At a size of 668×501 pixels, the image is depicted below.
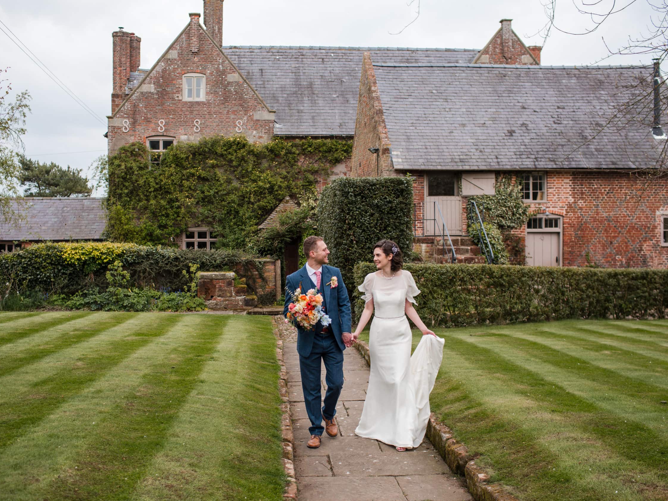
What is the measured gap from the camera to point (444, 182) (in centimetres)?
2043

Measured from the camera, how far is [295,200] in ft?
81.5

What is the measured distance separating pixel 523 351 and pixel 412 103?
46.8 feet

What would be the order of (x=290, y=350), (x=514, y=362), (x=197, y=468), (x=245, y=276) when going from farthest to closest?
(x=245, y=276), (x=290, y=350), (x=514, y=362), (x=197, y=468)

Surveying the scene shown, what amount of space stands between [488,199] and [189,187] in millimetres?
11774

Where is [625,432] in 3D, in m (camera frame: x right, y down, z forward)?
(2.66, 1.66, 5.42)

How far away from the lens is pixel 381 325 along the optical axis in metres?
6.40

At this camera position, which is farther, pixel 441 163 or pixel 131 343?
pixel 441 163

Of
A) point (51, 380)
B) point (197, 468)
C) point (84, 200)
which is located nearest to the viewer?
point (197, 468)

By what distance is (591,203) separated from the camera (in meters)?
21.0

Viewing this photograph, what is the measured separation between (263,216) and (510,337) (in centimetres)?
1472

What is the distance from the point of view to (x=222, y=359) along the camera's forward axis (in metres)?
8.73

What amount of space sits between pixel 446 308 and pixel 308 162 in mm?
13396

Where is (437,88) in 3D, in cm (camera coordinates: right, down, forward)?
(403, -629, 2312)

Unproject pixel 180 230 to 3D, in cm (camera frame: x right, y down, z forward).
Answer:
(-624, -82, 2440)

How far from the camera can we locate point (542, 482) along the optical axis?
4584 mm

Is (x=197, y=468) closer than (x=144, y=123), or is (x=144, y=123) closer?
(x=197, y=468)

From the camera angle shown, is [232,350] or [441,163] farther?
[441,163]

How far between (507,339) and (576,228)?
11464mm

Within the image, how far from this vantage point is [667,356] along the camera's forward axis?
918 cm

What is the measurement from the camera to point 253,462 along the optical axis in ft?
16.8

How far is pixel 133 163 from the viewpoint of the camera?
2404 cm

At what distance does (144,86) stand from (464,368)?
806 inches
